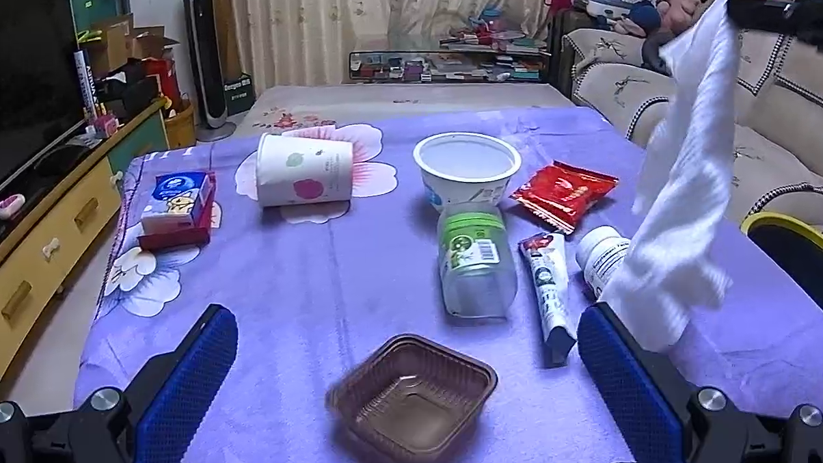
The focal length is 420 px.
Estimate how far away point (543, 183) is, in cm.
40.8
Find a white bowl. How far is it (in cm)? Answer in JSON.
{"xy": [476, 165], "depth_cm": 39.7}
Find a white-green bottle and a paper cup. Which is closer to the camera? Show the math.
White-green bottle: pixel (476, 258), depth ≈ 26.6 cm
Paper cup: pixel (297, 168), depth ≈ 36.4 cm
Compare the depths: 26.6 < 36.4
Closer: white-green bottle
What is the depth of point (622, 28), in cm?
202.7
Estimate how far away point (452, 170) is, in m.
0.40
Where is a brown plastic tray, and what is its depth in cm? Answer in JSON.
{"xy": [415, 394], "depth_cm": 22.6}
